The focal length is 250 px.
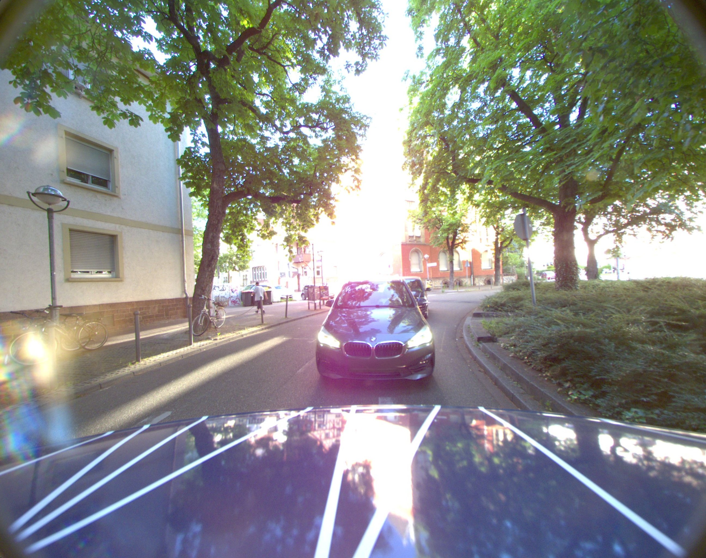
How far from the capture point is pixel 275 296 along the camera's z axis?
20483 millimetres

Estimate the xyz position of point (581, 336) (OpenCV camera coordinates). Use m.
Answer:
(2.76, 0.66, 3.01)

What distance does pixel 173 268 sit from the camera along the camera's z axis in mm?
10634

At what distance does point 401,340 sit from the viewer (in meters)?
3.40

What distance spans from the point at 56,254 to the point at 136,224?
2.53 metres

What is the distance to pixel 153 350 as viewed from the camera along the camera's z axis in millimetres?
6445

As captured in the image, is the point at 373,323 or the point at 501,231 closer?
the point at 373,323

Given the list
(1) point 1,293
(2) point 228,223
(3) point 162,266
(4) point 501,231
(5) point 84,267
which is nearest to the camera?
(1) point 1,293

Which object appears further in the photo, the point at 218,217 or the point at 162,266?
the point at 162,266

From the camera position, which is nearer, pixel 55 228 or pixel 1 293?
pixel 1 293

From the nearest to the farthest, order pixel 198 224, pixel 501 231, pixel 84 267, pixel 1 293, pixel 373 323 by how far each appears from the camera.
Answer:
pixel 373 323 < pixel 1 293 < pixel 84 267 < pixel 501 231 < pixel 198 224

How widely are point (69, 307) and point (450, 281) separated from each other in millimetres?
26562

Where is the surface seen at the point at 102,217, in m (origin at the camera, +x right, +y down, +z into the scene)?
(-8.61, -2.21, 8.47)

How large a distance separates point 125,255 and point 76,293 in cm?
186

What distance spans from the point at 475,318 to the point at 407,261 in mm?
19005

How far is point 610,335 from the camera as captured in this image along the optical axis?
290 centimetres

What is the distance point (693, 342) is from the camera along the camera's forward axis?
8.92 ft

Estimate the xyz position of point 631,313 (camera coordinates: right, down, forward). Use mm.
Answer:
(4080, 465, 3656)

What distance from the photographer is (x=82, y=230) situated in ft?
26.1

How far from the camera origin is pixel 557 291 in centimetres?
1021

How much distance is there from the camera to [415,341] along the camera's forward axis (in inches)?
136

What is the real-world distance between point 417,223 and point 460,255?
1008 cm

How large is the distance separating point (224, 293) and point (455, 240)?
21986 mm
